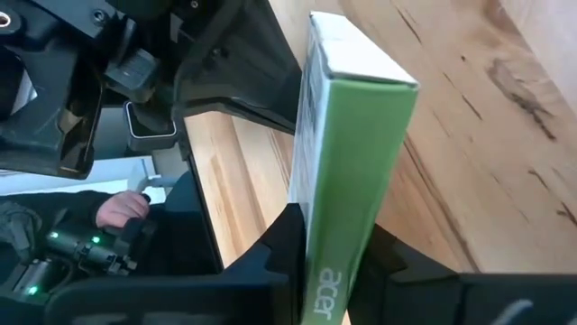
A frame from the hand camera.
Input: I want to know how far the spot at pixel <350, 301> is from the camera. I need it in centimetres.
Output: Around 8.1 centimeters
Input: How far off is the spot at pixel <170, 150> from the spot at pixel <529, 69>? I need it in centimetres.
Output: Around 30.9 centimeters
Input: Camera-to-spot at pixel <529, 69> range? I need it in centimetres.
Output: Around 9.0 centimeters
Input: Is the spot at pixel <170, 150> nearer to the camera than the spot at pixel <473, 71>, or the other way round?
Output: The spot at pixel <473, 71>
